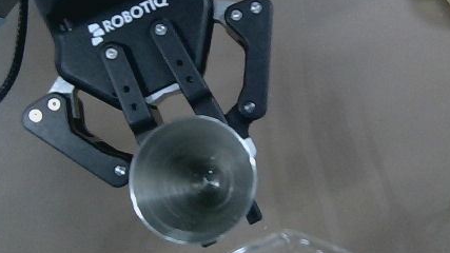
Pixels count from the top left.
Grasp planning: width of the metal cup seen at 194,168? [mm] Reply in plain English.
=> 47 mm or so.
How far does the metal cup seen at 194,168 lie from the point of view of this shot? [mm] Reply in plain English.
=> The depth is 209 mm.
